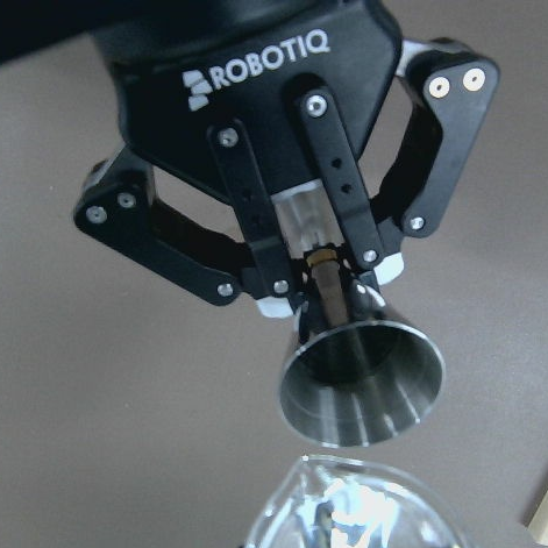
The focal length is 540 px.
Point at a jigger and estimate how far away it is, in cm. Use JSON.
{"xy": [361, 384], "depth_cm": 17.3}
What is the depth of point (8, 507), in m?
0.389
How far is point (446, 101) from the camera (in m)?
0.155
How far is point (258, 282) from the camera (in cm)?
18.5
